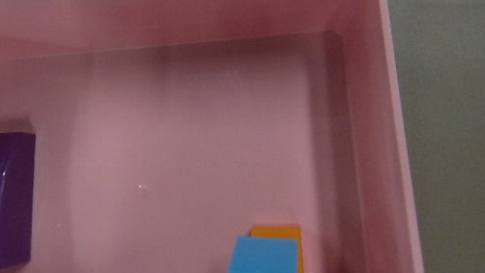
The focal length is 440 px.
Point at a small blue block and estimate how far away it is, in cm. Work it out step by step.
Location: (264, 262)
Opposite edges: (229, 270), (297, 271)
Span in the image = sqrt((297 - 229)**2 + (271 - 270)**2) = 68 px
Physical span ~ 3.1 cm
Distance from the camera = focal length * physical span / span in the image = 440 * 3.1 / 68 = 20.1 cm
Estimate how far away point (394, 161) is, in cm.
21.1
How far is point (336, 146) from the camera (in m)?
0.305
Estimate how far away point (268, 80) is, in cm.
32.5
